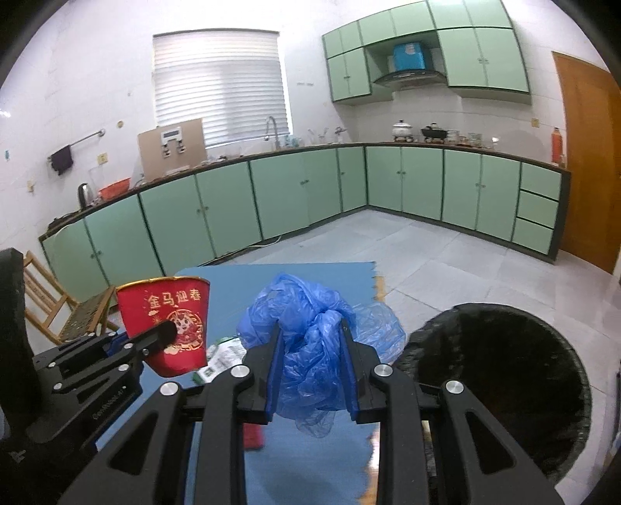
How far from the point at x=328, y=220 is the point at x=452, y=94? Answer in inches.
78.7 in
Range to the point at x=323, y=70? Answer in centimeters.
224.7 cm
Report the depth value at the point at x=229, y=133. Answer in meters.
1.942 m
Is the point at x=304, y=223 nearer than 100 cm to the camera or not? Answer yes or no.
no
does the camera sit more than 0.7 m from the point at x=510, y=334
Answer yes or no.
no
